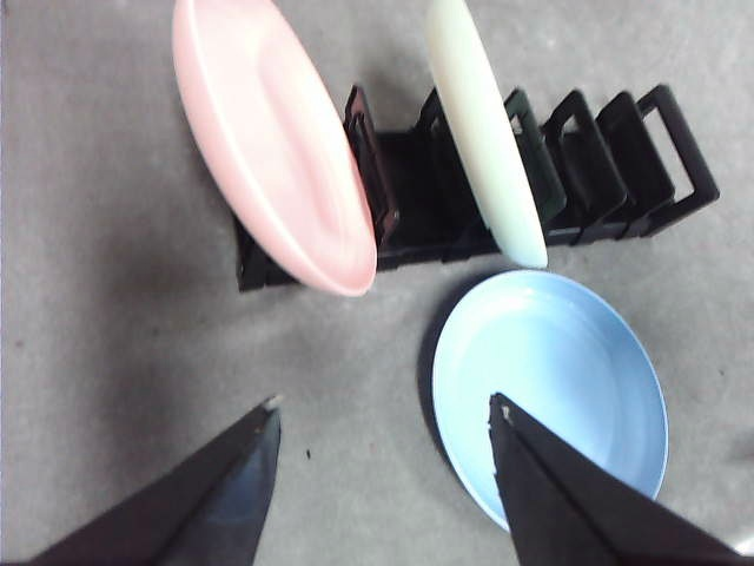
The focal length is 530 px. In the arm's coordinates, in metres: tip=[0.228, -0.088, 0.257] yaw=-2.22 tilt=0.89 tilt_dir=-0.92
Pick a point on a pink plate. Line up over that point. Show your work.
Pink plate: pixel (260, 111)
Spot straight below the gripper: (265, 507)
Offset right in the image ≈ -0.036 m
Offset up in the image ≈ 0.213 m
Image right, in the arm's axes = (cos(yaw), sin(yaw)) = (cos(-2.22), sin(-2.22)) = (-0.605, -0.797)
Image up, in the arm's axes = (-sin(yaw), cos(yaw)) = (0.797, -0.605)
Move = offset right × image right + offset up × image up = -0.036 × (-0.605, -0.797) + 0.213 × (0.797, -0.605) = (0.192, -0.100) m
New position = tip + move = (0.228, -0.088) + (0.192, -0.100) = (0.420, -0.188) m
Length of the move = √(0.192² + (-0.100)²) = 0.216 m
Lined up before moving (within 0.02 m)? 0.216 ≥ 0.02, so no
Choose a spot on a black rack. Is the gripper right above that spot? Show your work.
Black rack: pixel (601, 183)
Spot straight below the gripper: (265, 507)
Offset right in the image ≈ 0.249 m
Offset up in the image ≈ 0.254 m
Image right, in the arm's axes = (cos(yaw), sin(yaw)) = (cos(-2.22), sin(-2.22)) = (-0.605, -0.797)
Image up, in the arm's axes = (-sin(yaw), cos(yaw)) = (0.797, -0.605)
Move = offset right × image right + offset up × image up = 0.249 × (-0.605, -0.797) + 0.254 × (0.797, -0.605) = (0.052, -0.352) m
New position = tip + move = (0.228, -0.088) + (0.052, -0.352) = (0.280, -0.440) m
Length of the move = √(0.052² + (-0.352)²) = 0.356 m
Lined up (within 0.02 m)? 0.356 ≥ 0.02, so no
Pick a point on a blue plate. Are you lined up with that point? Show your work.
Blue plate: pixel (530, 336)
Spot straight below the gripper: (265, 507)
Offset right in the image ≈ 0.198 m
Offset up in the image ≈ 0.131 m
Image right, in the arm's axes = (cos(yaw), sin(yaw)) = (cos(-2.22), sin(-2.22)) = (-0.605, -0.797)
Image up, in the arm's axes = (-sin(yaw), cos(yaw)) = (0.797, -0.605)
Move = offset right × image right + offset up × image up = 0.198 × (-0.605, -0.797) + 0.131 × (0.797, -0.605) = (-0.015, -0.237) m
New position = tip + move = (0.228, -0.088) + (-0.015, -0.237) = (0.213, -0.325) m
Length of the move = √((-0.015)² + (-0.237)²) = 0.237 m
Lined up (within 0.02 m)? 0.237 ≥ 0.02, so no
